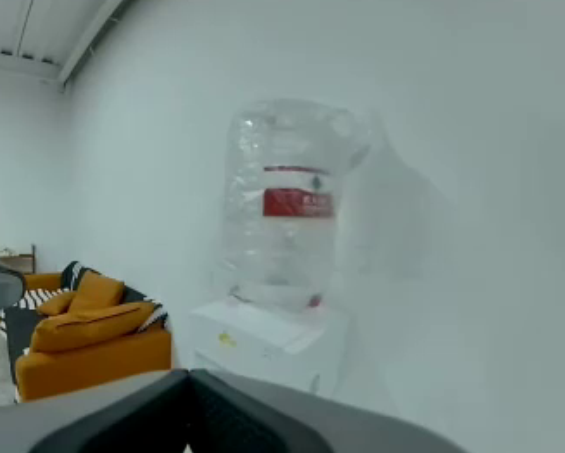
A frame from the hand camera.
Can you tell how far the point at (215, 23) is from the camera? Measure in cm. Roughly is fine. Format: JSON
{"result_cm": 96}
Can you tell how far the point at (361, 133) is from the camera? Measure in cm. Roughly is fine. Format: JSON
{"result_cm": 68}
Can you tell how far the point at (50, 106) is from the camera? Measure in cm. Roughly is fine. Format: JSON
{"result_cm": 200}
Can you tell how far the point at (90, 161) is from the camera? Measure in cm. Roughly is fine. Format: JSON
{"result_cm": 166}
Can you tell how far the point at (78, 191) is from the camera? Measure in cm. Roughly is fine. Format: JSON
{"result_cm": 181}
